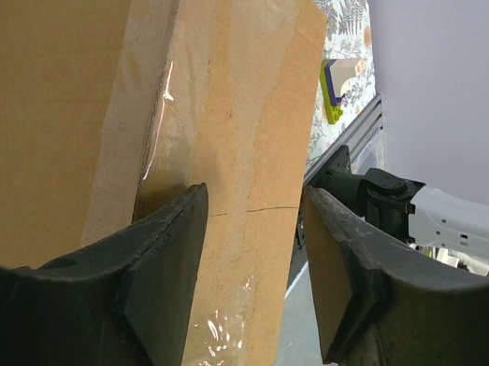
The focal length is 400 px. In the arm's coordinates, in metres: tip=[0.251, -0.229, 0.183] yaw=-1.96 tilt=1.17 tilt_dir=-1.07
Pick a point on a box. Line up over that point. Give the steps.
Box: at (138, 86)
Spot straight below the gripper: (217, 192)
Error right in the image ≈ -0.032 m
Error up in the image ≈ 0.040 m
Image right, in the arm's axes = (cos(yaw), sin(yaw)) = (cos(-1.96), sin(-1.96)) = (-0.379, -0.925)
Image up, in the arm's axes = (-sin(yaw), cos(yaw)) = (0.925, -0.379)
Move = error right × image right + error up × image up = -0.032 × (-0.379, -0.925) + 0.040 × (0.925, -0.379) = (0.049, 0.014) m
Target = tip + move = (0.251, -0.229) + (0.049, 0.014) = (0.300, -0.215) m
Length of the move = √(0.049² + 0.014²) = 0.051 m
Lined up before moving (within 0.02 m)? 0.051 ≥ 0.02, so no
